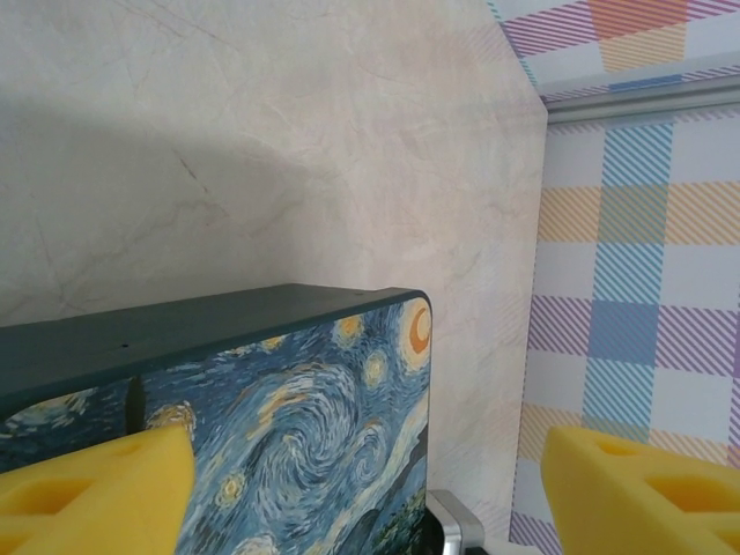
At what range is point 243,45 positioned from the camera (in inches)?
8.00

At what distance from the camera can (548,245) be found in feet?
2.422

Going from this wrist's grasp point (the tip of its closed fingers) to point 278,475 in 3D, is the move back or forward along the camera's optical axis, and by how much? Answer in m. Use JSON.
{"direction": "forward", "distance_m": 0.038}

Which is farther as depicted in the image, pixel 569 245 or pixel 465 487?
pixel 569 245

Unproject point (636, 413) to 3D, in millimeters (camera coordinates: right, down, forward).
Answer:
(396, 195, 652)

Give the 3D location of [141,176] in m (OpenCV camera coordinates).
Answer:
(-0.083, -0.038, 0.168)

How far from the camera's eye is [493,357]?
1.775ft

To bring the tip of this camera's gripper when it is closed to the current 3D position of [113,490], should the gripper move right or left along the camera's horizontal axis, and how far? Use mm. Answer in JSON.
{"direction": "left", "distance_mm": 37}

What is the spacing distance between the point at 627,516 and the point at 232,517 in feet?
0.306

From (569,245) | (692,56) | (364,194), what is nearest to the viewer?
(364,194)

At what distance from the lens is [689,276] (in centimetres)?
63.1

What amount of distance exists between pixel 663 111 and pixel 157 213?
0.729m

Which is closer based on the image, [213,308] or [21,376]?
[21,376]

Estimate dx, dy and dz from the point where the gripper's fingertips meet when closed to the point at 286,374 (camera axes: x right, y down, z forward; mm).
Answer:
(-23, -8, 37)

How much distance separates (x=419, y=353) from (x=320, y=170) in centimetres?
11.9

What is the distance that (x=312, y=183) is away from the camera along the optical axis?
249 mm

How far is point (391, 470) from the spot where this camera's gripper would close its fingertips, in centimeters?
10.4

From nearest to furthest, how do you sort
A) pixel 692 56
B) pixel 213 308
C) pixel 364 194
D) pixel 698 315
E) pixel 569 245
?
pixel 213 308 → pixel 364 194 → pixel 692 56 → pixel 698 315 → pixel 569 245

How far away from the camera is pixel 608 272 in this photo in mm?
687

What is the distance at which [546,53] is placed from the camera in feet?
1.890

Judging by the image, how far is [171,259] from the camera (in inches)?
7.14

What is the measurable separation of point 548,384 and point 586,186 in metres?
0.319

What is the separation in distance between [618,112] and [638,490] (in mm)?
748

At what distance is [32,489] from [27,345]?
2.19 inches

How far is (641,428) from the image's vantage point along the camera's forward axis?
2.126 feet

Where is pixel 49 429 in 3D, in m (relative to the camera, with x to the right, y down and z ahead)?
(-0.056, 0.027, 0.080)

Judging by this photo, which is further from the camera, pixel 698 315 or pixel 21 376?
pixel 698 315
